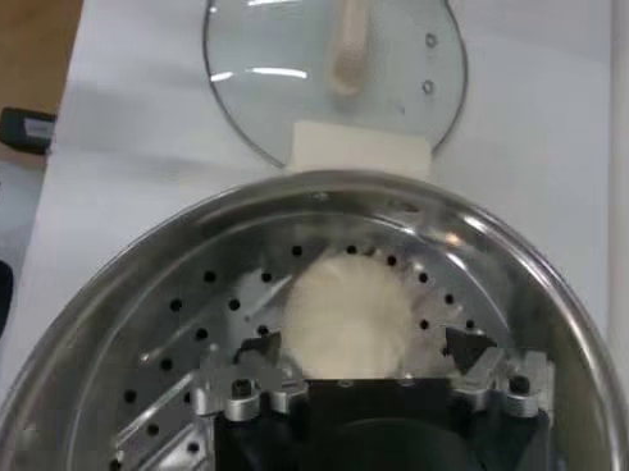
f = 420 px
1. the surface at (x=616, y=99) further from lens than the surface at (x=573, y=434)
yes
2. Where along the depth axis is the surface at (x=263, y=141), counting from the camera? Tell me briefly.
42.7cm, roughly.
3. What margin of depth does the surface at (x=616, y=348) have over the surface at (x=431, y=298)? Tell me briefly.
by 18.5cm
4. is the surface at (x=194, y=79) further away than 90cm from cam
no
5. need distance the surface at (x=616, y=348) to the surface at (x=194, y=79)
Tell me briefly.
~53.7cm
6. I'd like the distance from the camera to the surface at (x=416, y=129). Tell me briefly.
I'd estimate 44.8cm.
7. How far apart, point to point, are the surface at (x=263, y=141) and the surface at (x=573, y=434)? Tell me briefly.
About 34.9cm apart.
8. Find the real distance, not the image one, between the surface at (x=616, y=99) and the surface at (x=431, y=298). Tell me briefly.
It comes to 43.4cm.
